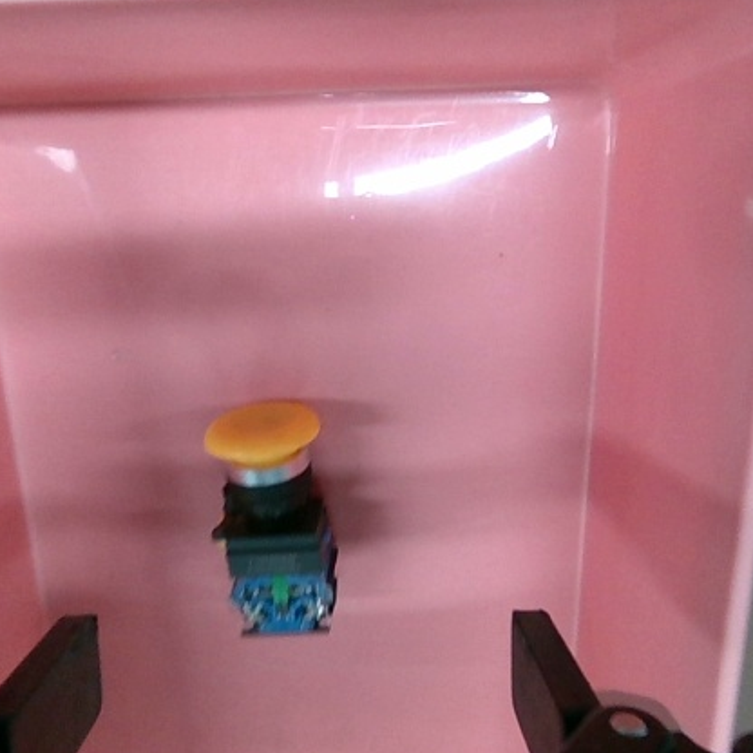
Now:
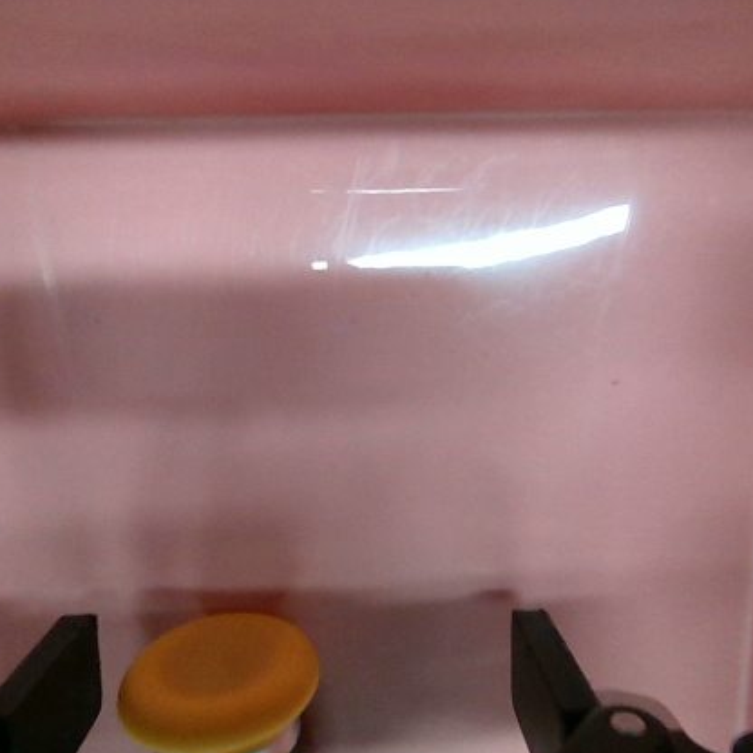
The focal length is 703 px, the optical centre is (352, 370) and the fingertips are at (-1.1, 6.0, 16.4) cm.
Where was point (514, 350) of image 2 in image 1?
[438, 237]
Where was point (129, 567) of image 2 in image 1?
[205, 383]
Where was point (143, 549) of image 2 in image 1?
[213, 371]
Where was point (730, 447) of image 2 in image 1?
[575, 294]
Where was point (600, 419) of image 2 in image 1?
[492, 278]
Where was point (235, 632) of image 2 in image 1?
[270, 409]
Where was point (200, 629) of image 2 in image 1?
[249, 415]
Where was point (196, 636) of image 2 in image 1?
[247, 411]
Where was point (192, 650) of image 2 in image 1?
[245, 416]
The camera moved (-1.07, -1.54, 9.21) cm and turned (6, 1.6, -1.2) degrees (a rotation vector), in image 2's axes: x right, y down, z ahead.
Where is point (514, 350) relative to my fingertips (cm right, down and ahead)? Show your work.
In image 1: (438, 237)
Lens distortion: small
Corrected for the turn = (438, 237) rotated by (-6, -1.6, 1.2) degrees = (419, 314)
Shift in x = 419 - 514 = -95 px
Pixels from centre = 419 - 352 = 67 px
Depth = (focal length · move right - pixels from centre · move ahead) / shift = (703 · (-1.07) - 67 · 9.21) / (-95) = (-752.21 - 617.07) / (-95) = -1369.28 / (-95) = 14.4 cm
Right of the camera = (x - centre x) · depth / focal length = (514 - 352) · 14.4 / 703 = 3.3 cm
Down from the camera = (y - centre y) · depth / focal length = (350 - 370) · 14.4 / 703 = -0.4 cm
From the fingertips = (right, down, depth) - fingertips = (3.3, -0.4, 14.4) - (-1.1, 6.0, 16.4) = (4.4, -6.4, -2.0) cm
If I closed now, would that point be between the fingertips? no
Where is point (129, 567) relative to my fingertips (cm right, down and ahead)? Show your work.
In image 1: (205, 383)
Lens distortion: small
Corrected for the turn = (205, 383) rotated by (-6, -1.6, 1.2) degrees = (182, 454)
Shift in y = 454 - 567 = -113 px
Pixels from centre = 454 - 370 = 84 px
Depth = (focal length · move down - pixels from centre · move ahead) / shift = (703 · (-1.54) - 84 · 9.21) / (-113) = (-1082.62 - 773.64) / (-113) = -1856.26 / (-113) = 16.4 cm
Right of the camera = (x - centre x) · depth / focal length = (129 - 352) · 16.4 / 703 = -5.2 cm
Down from the camera = (y - centre y) · depth / focal length = (567 - 370) · 16.4 / 703 = 4.6 cm
From the fingertips = (right, down, depth) - fingertips = (-5.2, 4.6, 16.4) - (-1.1, 6.0, 16.4) = (-4.1, -1.4, 0.0) cm
If I closed now, would that point be between the fingertips? maybe
